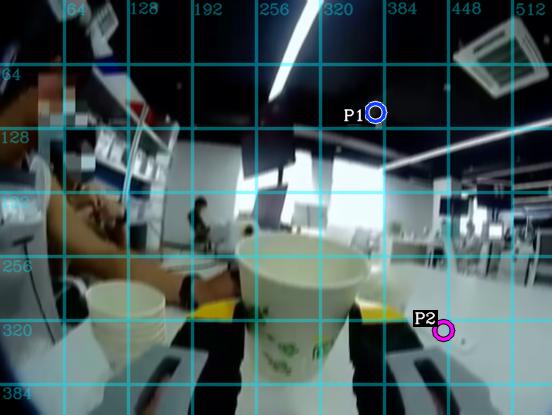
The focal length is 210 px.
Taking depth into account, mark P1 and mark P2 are 12.0 feet apart.
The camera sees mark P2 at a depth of 0.9 feet.
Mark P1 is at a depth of 10.1 feet.
